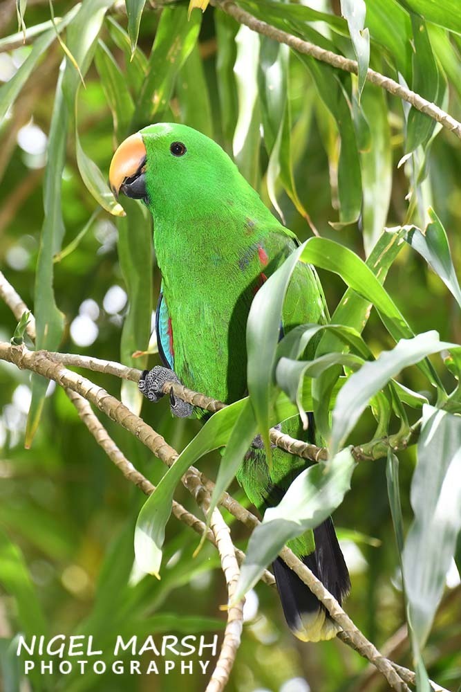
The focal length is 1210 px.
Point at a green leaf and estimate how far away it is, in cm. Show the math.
Location: (46, 254)
Endpoints: (30, 445), (60, 74)
Size in pixels = sqrt((60 - 30)^2 + (445 - 74)^2) = 372 px
Actual size: about 25.4 cm
Depth = focal length * actual size / size in pixels = 1210 * 25.4 / 372 = 82.6 cm
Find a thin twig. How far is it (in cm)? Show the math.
Location: (215, 406)
Endpoints: (46, 353), (406, 448)
Size in pixels = sqrt((406 - 46)^2 + (448 - 353)^2) = 372 px
Actual size: about 20.8 cm
Depth = focal length * actual size / size in pixels = 1210 * 20.8 / 372 = 67.7 cm
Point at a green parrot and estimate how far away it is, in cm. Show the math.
Location: (217, 309)
Endpoints: (167, 126), (325, 637)
Size in pixels = sqrt((325 - 167)^2 + (637 - 126)^2) = 535 px
Actual size: about 36.2 cm
Depth = focal length * actual size / size in pixels = 1210 * 36.2 / 535 = 81.9 cm
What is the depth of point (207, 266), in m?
0.805
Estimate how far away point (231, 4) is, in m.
0.885
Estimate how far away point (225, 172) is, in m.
0.836
